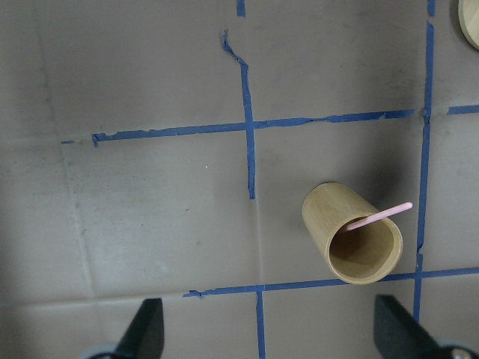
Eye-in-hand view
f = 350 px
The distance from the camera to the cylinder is 41.7 cm.
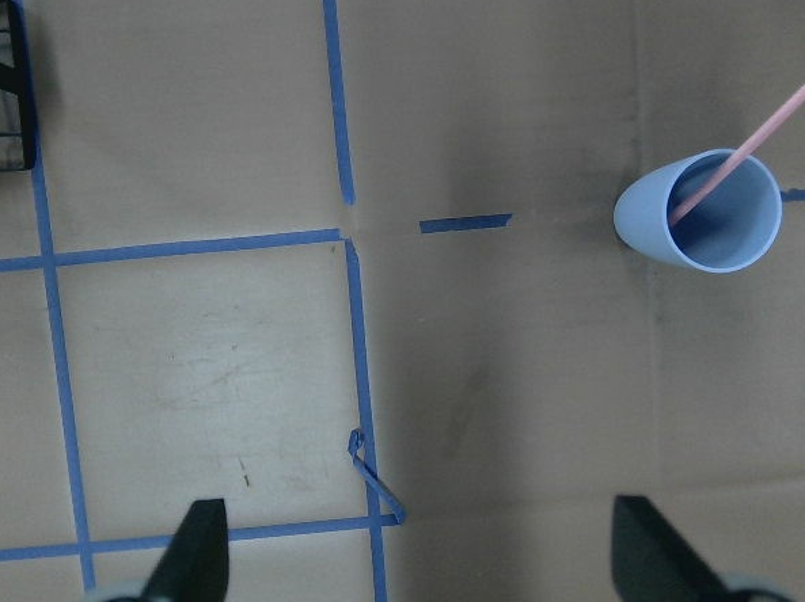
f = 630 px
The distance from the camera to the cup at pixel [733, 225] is 43.6 cm.
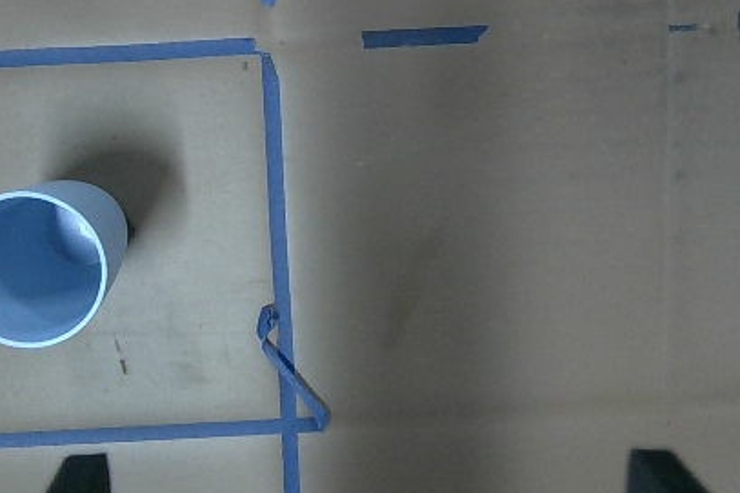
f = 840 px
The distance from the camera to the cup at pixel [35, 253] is 49.6 cm.
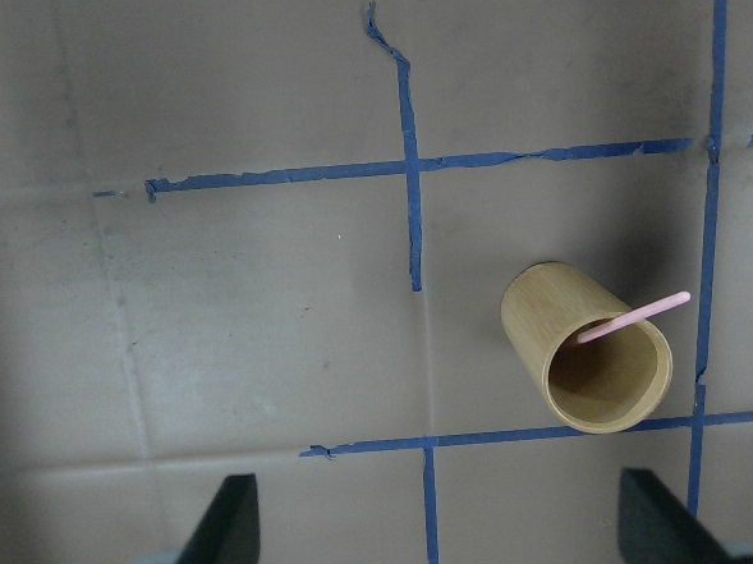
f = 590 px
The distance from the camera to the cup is 42.0 cm.
